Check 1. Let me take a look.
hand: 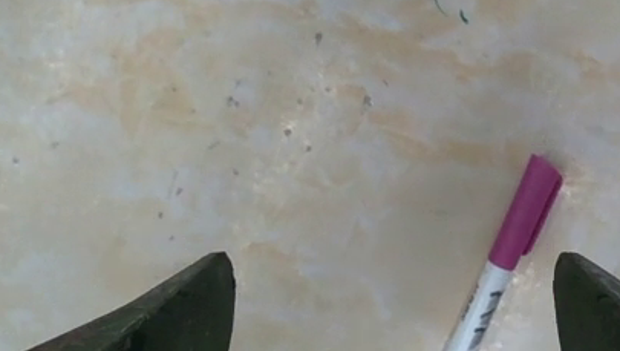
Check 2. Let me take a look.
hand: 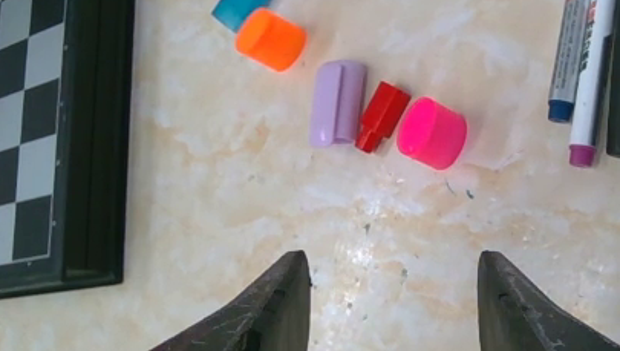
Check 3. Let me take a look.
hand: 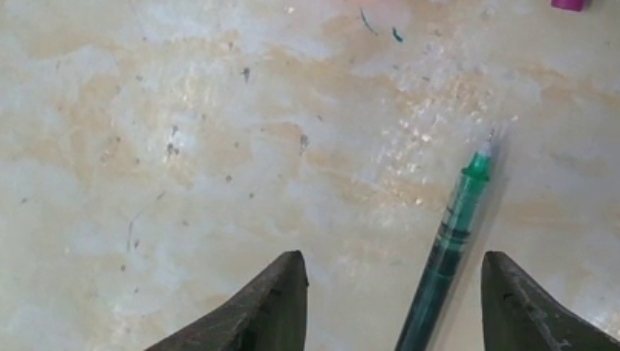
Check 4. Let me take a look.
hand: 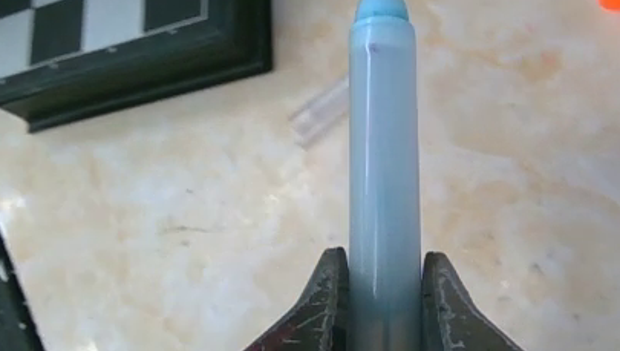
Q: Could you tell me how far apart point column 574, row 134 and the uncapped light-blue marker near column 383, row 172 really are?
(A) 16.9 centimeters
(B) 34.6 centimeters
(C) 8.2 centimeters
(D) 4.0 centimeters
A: (A) 16.9 centimeters
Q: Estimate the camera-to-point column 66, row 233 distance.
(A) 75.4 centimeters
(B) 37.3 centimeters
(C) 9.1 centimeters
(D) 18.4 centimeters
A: (B) 37.3 centimeters
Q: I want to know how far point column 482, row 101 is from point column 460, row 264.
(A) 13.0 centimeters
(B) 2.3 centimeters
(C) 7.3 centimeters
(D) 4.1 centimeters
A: (C) 7.3 centimeters
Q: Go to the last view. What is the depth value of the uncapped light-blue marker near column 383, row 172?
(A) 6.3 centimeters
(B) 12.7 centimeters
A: (B) 12.7 centimeters
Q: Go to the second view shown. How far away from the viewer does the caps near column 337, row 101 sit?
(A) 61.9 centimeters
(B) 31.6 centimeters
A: (B) 31.6 centimeters
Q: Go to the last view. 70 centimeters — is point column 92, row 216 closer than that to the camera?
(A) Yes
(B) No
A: (A) Yes
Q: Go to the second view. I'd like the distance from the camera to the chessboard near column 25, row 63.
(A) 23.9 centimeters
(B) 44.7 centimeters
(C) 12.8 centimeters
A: (B) 44.7 centimeters
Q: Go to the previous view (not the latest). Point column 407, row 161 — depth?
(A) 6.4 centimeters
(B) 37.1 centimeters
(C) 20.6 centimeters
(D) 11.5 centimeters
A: (C) 20.6 centimeters
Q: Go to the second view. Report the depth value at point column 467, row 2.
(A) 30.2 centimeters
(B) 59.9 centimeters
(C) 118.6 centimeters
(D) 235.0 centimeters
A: (A) 30.2 centimeters
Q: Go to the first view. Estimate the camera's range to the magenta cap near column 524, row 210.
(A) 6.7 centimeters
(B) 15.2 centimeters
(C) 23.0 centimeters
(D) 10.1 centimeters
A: (C) 23.0 centimeters
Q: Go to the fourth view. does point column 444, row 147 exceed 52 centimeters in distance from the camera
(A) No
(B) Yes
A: (A) No
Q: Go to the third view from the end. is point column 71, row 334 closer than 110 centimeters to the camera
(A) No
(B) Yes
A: (B) Yes
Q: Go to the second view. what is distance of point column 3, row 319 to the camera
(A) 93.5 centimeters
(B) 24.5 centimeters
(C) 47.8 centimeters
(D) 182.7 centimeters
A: (C) 47.8 centimeters
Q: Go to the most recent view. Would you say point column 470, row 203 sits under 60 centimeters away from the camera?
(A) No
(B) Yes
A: (B) Yes
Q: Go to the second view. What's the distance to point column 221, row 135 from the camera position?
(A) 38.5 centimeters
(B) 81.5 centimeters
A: (A) 38.5 centimeters
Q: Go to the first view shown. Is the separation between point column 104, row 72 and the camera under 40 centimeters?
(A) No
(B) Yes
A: (B) Yes
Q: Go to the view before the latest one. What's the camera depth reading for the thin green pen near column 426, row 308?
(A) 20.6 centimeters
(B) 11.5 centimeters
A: (A) 20.6 centimeters
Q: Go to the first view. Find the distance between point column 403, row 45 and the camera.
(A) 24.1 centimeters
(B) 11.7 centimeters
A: (A) 24.1 centimeters
